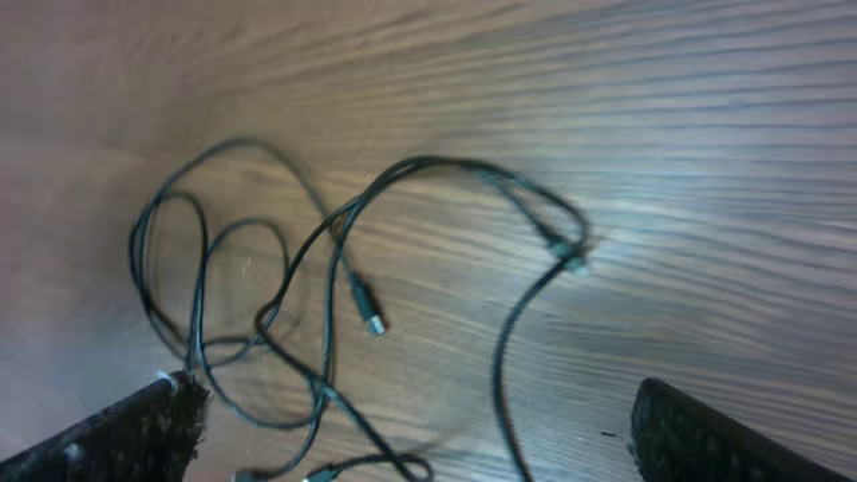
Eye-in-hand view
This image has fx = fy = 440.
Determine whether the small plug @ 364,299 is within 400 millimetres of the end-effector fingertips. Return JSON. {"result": true}
